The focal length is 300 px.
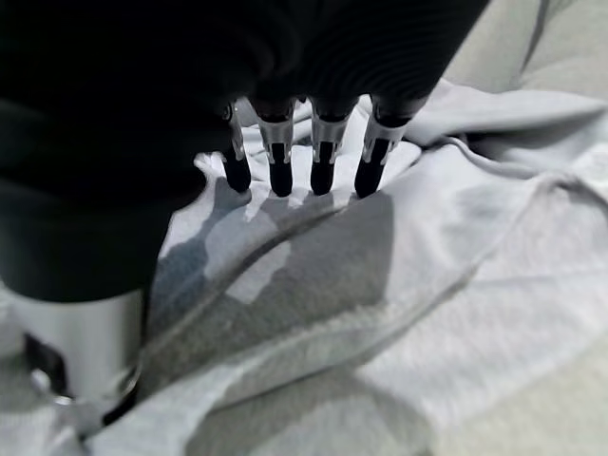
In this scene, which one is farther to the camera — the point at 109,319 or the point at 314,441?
the point at 314,441

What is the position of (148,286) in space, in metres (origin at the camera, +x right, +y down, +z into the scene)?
(-0.032, 0.010, 0.067)

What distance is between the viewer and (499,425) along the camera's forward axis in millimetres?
89

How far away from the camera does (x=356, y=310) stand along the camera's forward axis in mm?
110

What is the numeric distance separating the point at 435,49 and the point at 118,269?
8.3 cm

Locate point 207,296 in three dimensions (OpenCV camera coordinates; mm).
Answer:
(-30, 20, 110)

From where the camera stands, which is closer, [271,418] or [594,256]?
[271,418]

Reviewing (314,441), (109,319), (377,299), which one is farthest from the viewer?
(377,299)

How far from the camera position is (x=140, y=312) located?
68mm

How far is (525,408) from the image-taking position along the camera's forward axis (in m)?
0.092

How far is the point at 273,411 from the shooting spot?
0.297 feet

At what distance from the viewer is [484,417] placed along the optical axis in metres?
0.091

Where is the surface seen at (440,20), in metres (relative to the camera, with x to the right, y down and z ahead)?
(0.030, -0.045, 0.061)

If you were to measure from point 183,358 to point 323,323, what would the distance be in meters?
0.048

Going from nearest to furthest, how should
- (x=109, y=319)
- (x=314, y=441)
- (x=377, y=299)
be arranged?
(x=109, y=319)
(x=314, y=441)
(x=377, y=299)

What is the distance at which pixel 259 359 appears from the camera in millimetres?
95

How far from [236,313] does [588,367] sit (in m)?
0.122

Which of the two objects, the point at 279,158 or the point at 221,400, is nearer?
the point at 221,400

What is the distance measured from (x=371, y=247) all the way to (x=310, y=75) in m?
0.077

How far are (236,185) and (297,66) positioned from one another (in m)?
0.093

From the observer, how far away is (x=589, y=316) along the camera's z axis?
4.39 inches

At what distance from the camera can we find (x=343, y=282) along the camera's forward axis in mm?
118

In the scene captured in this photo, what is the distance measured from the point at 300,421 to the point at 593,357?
0.103m
